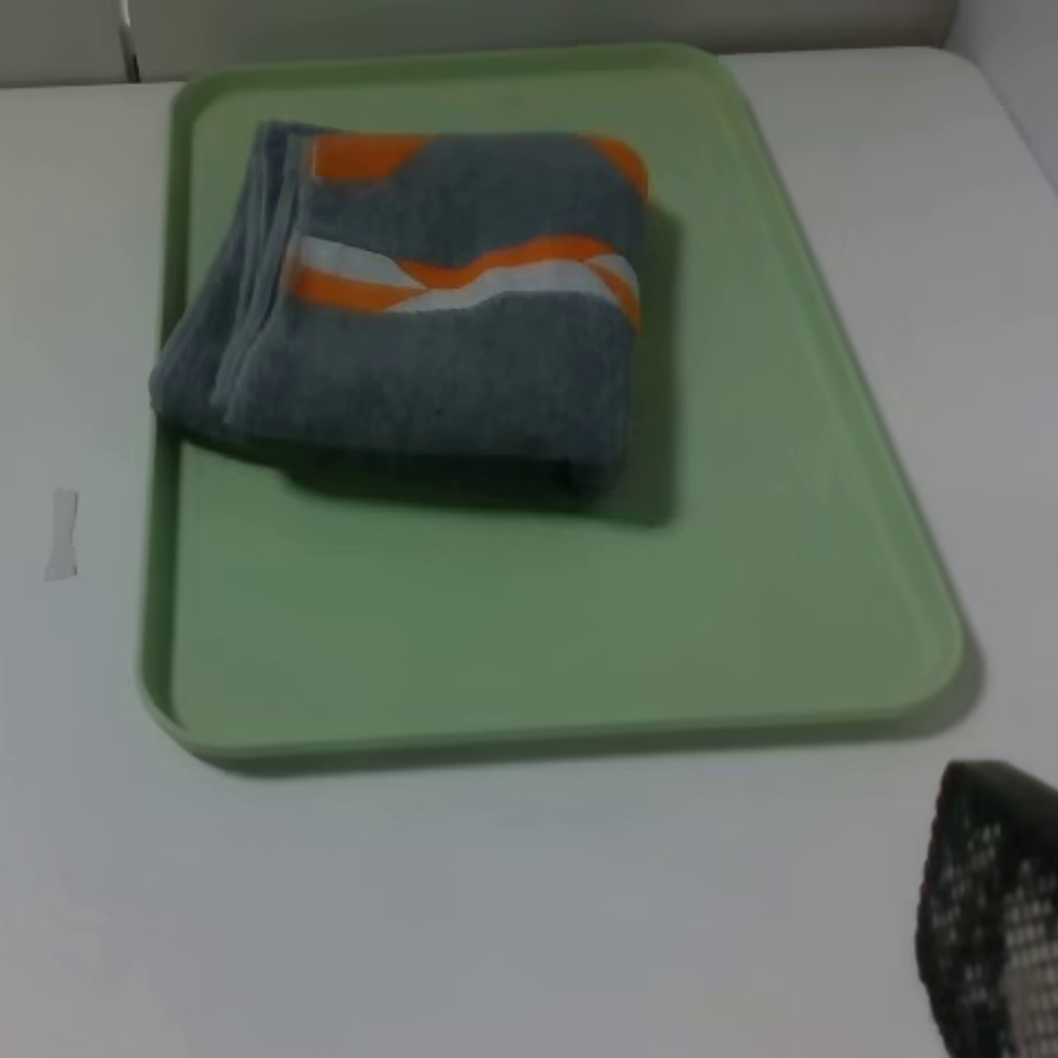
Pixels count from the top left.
the towel at column 417, row 296 width estimate ... 16.4 centimeters
spatial distance the small white scrap at column 65, row 501 to the towel at column 417, row 296 ... 14.8 centimeters
